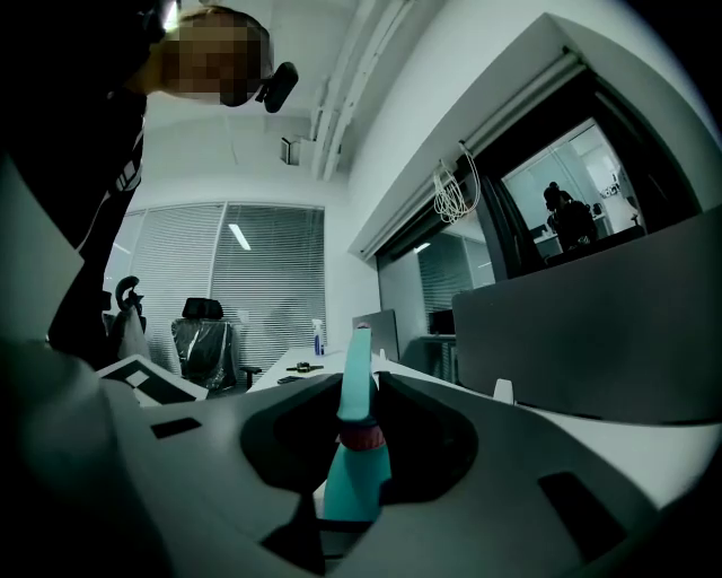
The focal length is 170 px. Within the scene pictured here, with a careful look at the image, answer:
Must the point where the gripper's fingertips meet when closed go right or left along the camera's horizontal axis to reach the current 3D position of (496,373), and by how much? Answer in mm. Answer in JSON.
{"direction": "right", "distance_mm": 282}

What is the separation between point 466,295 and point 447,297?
1.424 m

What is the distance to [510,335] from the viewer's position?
0.257 m

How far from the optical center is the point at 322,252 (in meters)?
1.783

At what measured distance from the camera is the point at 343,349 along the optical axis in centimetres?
127.6

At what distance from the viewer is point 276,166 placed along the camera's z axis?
1.769 m

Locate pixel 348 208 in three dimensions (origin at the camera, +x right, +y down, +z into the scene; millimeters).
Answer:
(-175, -1017, 1965)

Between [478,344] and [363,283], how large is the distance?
1.563 meters

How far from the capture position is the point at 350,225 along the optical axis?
1.871 m

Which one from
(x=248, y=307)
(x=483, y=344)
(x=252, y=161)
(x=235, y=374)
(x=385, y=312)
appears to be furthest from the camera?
(x=252, y=161)

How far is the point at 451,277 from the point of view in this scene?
1.601m

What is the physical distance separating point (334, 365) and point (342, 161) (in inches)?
99.50

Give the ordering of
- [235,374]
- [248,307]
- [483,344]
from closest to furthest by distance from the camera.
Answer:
[483,344] < [235,374] < [248,307]

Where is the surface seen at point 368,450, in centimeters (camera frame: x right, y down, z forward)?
(0.3, 8.8, 7.4)

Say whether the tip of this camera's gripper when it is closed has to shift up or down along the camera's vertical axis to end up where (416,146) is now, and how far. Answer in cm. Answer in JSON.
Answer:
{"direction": "up", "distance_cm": 78.7}

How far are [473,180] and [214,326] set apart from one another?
2.013 meters

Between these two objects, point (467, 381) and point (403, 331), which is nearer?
point (467, 381)

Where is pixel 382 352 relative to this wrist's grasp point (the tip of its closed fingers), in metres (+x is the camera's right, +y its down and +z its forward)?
(0.112, 0.261, 0.740)

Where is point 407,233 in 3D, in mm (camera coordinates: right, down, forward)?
(436, -560, 1566)

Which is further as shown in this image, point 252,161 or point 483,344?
point 252,161

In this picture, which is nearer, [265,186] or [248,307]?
[248,307]

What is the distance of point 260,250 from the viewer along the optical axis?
61.65 inches

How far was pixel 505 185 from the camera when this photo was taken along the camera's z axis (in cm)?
70.3

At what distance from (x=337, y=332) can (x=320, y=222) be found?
4.001ft

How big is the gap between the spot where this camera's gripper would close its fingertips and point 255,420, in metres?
0.070

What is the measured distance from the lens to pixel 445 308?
159.8cm

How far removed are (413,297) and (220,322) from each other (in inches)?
76.30
